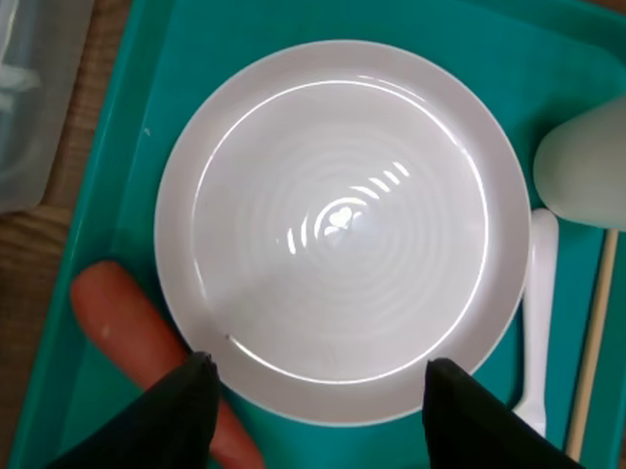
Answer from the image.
fingertip distance (the carrot @ (125, 327)): 13 cm
sideways offset of the white plastic fork @ (543, 241) from fingertips: right 12 cm
finger-to-white plate @ (342, 208) gap: 15 cm
